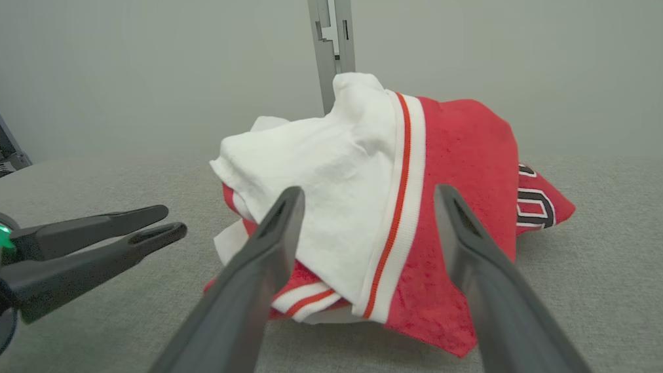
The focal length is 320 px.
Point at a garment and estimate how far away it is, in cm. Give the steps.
Position in the image: (390, 196)
Opposite edges: (363, 321), (412, 96)
Apparent span = sqrt((412 - 363)**2 + (321 - 96)**2) = 230 px
Physical span ~ 12.4 cm
Depth = focal length * physical span / apparent span = 320 * 12.4 / 230 = 17.3 cm
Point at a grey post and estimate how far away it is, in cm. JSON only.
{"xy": [327, 13], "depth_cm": 60.7}
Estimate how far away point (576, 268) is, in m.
0.224
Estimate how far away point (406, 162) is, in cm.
17.1
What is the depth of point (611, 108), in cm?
59.4
